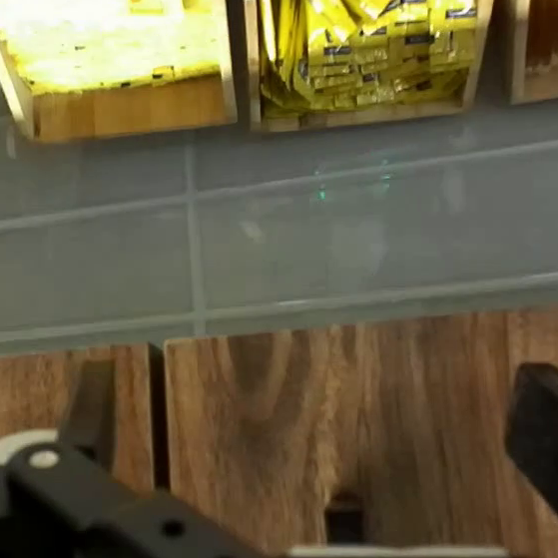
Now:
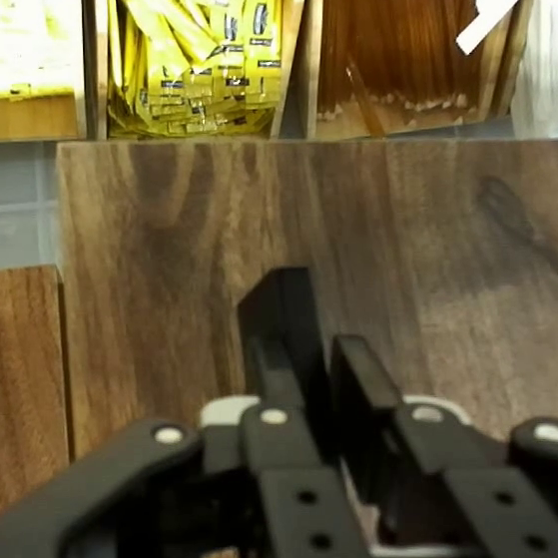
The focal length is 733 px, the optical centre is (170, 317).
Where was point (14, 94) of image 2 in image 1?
[156, 78]
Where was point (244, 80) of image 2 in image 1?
[428, 36]
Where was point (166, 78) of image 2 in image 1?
[329, 44]
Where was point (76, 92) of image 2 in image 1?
[223, 72]
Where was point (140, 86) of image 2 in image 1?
[298, 56]
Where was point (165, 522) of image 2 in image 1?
on the gripper
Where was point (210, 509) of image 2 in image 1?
on the gripper
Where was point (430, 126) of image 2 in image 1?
out of view
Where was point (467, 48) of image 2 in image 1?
out of view
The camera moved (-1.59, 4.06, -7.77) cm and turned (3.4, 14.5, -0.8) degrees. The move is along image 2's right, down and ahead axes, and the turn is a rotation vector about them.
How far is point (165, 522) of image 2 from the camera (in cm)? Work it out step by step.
Same point in image 1: it moves with the camera, so can't triangulate
Depth by eye ≈ 11.9 cm
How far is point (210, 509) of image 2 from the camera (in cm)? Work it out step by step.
Same point in image 1: it moves with the camera, so can't triangulate
Depth by eye ≈ 12.2 cm
